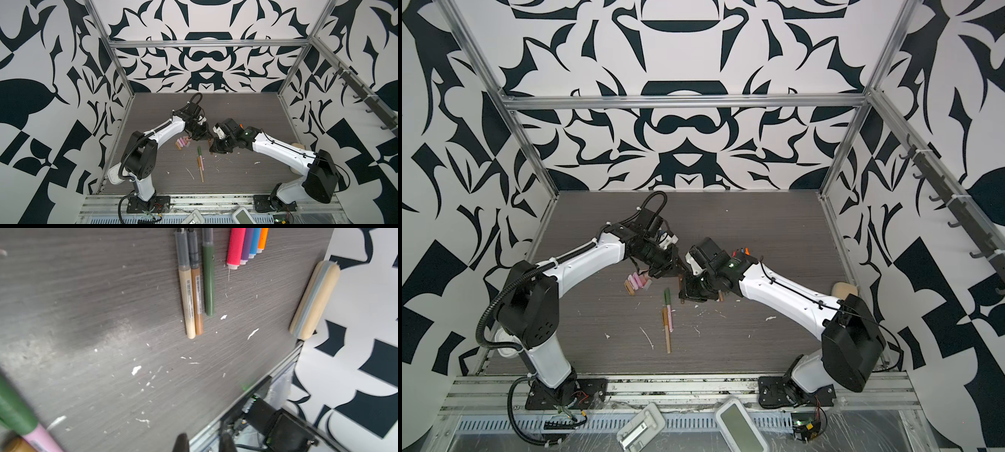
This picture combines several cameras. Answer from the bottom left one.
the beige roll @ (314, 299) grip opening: 5.9 cm
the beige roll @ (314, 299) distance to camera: 46.8 cm
